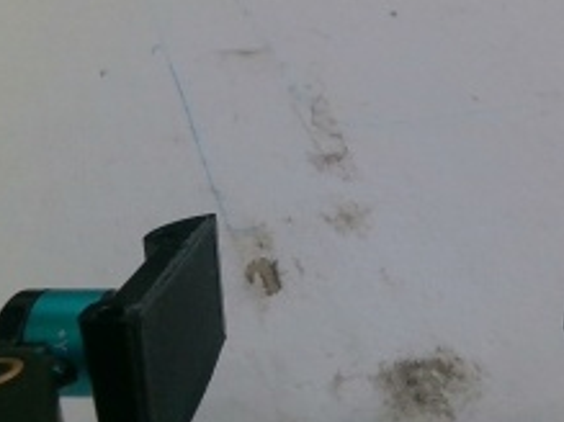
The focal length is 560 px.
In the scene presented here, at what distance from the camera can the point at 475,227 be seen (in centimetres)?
21.3

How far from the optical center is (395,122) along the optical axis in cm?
26.5

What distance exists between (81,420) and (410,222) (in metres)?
0.13

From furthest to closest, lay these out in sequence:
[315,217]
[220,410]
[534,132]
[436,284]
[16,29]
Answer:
[16,29] > [534,132] > [315,217] > [436,284] > [220,410]

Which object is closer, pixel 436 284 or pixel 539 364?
pixel 539 364

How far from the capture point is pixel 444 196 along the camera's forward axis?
0.23m

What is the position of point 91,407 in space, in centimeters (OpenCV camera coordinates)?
(-5.1, 5.4, 15.5)

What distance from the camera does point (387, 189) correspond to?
0.753 ft

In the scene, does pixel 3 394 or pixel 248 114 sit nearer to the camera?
pixel 3 394

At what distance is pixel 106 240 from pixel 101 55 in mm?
134

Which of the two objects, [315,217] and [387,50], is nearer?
[315,217]

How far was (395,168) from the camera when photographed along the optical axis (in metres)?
0.24

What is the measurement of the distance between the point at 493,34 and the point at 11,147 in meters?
0.27

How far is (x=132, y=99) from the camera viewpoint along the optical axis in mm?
272

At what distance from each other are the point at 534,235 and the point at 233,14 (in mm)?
222

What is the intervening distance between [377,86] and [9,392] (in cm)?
25.2

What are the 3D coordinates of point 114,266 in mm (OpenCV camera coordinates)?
(-56, 19, 197)

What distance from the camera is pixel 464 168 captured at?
241mm

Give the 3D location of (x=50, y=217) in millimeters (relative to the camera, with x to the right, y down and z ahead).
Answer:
(-83, 3, 214)

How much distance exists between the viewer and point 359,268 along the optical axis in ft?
0.65

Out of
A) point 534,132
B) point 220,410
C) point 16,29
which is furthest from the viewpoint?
point 16,29

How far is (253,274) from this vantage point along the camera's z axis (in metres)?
0.20

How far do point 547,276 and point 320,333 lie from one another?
3.48 inches
